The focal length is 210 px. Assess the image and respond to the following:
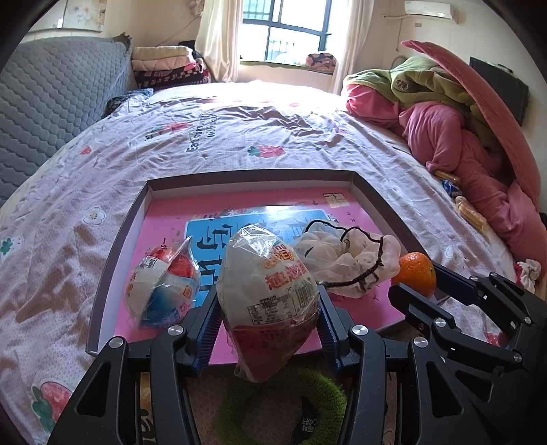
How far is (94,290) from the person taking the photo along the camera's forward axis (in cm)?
15.4

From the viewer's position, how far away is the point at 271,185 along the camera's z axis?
0.285 m

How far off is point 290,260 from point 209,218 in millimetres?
169

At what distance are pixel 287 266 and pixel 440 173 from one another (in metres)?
0.624

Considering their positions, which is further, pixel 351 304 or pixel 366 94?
pixel 366 94

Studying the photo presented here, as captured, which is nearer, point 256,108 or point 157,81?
point 256,108

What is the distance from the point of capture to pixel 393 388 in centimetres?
11.3

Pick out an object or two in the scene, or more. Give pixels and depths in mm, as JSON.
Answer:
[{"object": "wrapped snack egg", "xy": [270, 291], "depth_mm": 84}]

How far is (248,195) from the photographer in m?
0.274

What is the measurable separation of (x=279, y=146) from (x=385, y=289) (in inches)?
13.41

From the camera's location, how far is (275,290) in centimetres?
8.4

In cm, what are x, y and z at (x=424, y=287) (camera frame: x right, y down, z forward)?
(10.6, 3.6, 11.4)

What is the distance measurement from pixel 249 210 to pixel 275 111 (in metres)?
0.458

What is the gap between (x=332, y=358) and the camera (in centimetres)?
7.1

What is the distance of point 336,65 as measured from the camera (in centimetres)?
208.2

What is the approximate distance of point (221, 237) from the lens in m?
0.218

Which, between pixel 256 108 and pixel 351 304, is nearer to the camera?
pixel 351 304

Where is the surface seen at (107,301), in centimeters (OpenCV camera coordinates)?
(-13.7, 5.6, 13.2)
